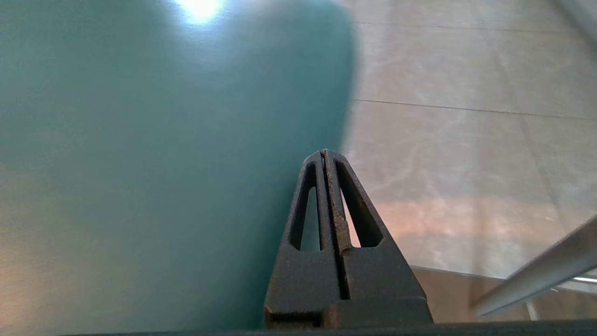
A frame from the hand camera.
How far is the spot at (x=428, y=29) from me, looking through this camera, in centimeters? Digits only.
139.8
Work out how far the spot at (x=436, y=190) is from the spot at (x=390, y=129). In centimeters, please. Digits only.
26.3
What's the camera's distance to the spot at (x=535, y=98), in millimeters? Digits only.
1067
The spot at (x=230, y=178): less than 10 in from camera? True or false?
true
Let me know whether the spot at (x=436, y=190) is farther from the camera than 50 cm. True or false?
true
